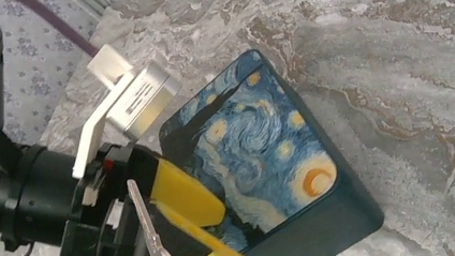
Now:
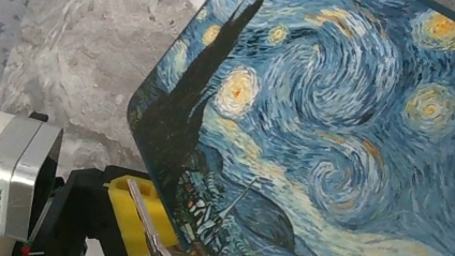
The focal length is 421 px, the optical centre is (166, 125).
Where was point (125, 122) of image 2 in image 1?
hidden
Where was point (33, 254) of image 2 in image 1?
moved
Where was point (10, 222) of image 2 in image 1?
moved
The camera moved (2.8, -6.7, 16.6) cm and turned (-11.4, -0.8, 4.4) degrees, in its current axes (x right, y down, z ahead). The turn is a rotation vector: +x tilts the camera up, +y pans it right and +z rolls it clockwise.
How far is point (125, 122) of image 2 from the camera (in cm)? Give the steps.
In image 1: hidden, so can't triangulate
Depth ≈ 37.3 cm
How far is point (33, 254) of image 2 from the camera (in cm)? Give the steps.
In image 1: it moved, so can't triangulate
Depth ≈ 20.4 cm
